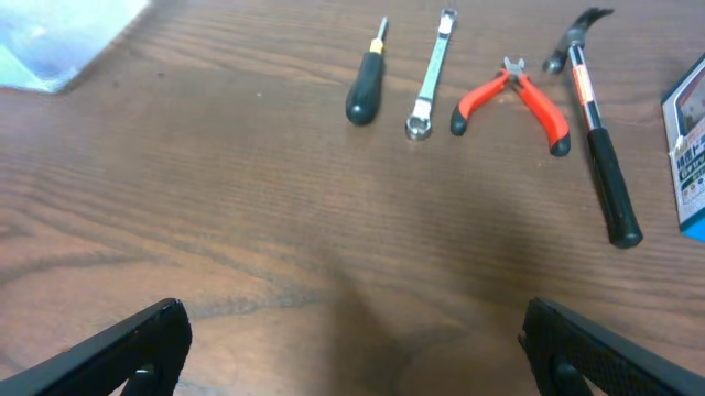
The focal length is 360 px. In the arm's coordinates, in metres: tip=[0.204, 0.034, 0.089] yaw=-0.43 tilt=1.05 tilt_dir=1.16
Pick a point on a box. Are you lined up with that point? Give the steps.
Box: pixel (684, 99)
Going straight down, the gripper lands at: (355, 384)
Gap right in the image ≈ 0.234 m
Gap up in the image ≈ 0.179 m
Image right, in the arm's axes = (cos(yaw), sin(yaw)) = (cos(-0.43), sin(-0.43)) = (0.909, -0.417)
Image up, in the arm's axes = (-sin(yaw), cos(yaw)) = (0.417, 0.909)
Move = gap right * image right + gap up * image up = 0.234 * (0.909, -0.417) + 0.179 * (0.417, 0.909) = (0.287, 0.065) m
Target = tip + move = (0.204, 0.034) + (0.287, 0.065) = (0.491, 0.099) m
Distance to move = sqrt(0.287^2 + 0.065^2) = 0.294 m
Lined up (within 0.02 m)? 0.294 >= 0.02, so no
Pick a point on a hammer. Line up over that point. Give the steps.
Hammer: pixel (622, 226)
Going straight down, the gripper lands at: (355, 384)
Gap right in the image ≈ 0.157 m
Gap up in the image ≈ 0.082 m
Image right, in the arm's axes = (cos(yaw), sin(yaw)) = (cos(-0.43), sin(-0.43)) = (0.909, -0.417)
Image up, in the arm's axes = (-sin(yaw), cos(yaw)) = (0.417, 0.909)
Move = gap right * image right + gap up * image up = 0.157 * (0.909, -0.417) + 0.082 * (0.417, 0.909) = (0.177, 0.009) m
Target = tip + move = (0.204, 0.034) + (0.177, 0.009) = (0.381, 0.043) m
Distance to move = sqrt(0.177^2 + 0.009^2) = 0.177 m
Lined up before the move (within 0.02 m)? 0.177 >= 0.02, so no
